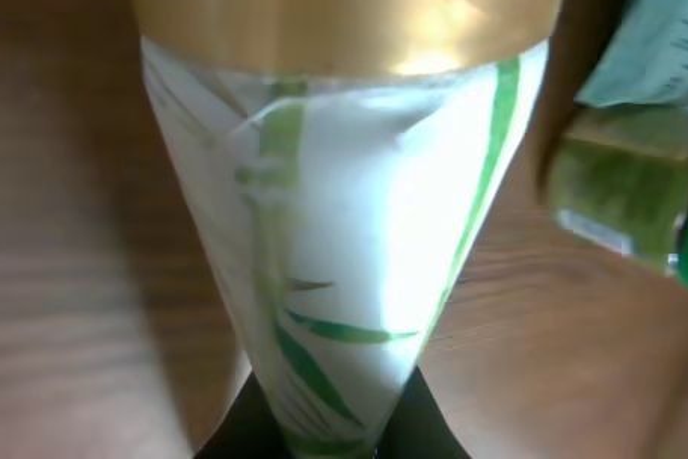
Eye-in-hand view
If the left and right halves of the photo were swapped, would the barcode end up in the left half? -> yes
After giving the photo a quarter turn to the left, is the gripper below or above the green-lidded jar? -> below
